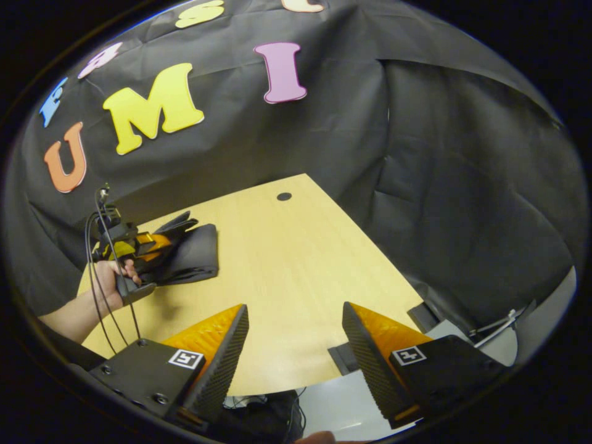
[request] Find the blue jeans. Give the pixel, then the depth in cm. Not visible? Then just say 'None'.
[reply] None
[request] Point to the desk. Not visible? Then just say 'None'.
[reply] 279,271
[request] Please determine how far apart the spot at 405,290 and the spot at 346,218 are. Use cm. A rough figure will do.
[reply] 28 cm
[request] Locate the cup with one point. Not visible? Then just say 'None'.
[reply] None
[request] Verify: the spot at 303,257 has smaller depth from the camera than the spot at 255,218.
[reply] Yes
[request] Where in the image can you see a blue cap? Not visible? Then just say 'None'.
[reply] None
